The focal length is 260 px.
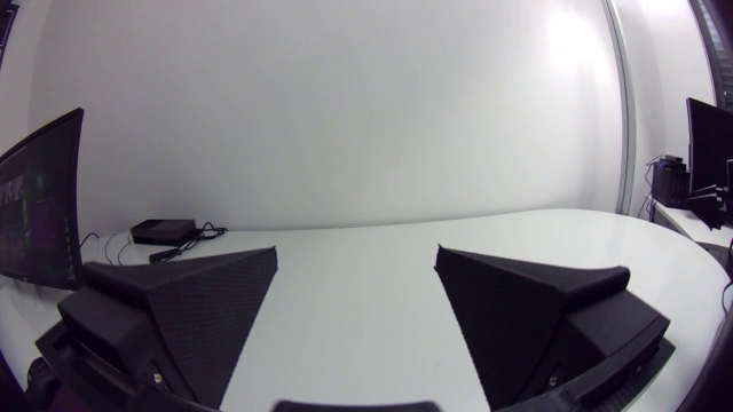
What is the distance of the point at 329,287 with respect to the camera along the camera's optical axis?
47.8 cm

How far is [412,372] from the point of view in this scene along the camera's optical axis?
10.19 inches

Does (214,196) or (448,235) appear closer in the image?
(448,235)

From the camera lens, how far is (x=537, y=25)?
679 mm

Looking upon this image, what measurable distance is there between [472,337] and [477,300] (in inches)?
0.59

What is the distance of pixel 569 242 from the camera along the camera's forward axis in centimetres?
52.1

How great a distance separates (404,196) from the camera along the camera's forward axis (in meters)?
0.802

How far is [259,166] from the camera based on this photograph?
763 millimetres

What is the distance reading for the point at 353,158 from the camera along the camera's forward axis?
770 mm

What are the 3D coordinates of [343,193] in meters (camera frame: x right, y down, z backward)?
(-0.034, 0.024, -0.793)

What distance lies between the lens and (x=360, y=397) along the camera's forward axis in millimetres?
226

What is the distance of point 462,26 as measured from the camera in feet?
2.250

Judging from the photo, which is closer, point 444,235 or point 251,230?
point 444,235

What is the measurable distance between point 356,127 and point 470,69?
421mm

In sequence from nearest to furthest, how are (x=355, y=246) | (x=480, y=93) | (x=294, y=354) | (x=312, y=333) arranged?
1. (x=294, y=354)
2. (x=312, y=333)
3. (x=355, y=246)
4. (x=480, y=93)

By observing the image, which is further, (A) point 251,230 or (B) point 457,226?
(A) point 251,230

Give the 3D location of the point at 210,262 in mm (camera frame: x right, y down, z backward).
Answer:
(-44, 24, -69)

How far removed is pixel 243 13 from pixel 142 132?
0.558 metres

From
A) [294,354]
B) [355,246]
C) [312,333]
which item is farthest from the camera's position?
[355,246]

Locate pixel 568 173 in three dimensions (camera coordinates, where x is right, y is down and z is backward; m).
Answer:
(0.894, -0.053, -0.813)

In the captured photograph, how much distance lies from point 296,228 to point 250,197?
178mm

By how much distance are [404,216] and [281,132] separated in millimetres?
465

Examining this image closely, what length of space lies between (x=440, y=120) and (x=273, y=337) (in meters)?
0.716
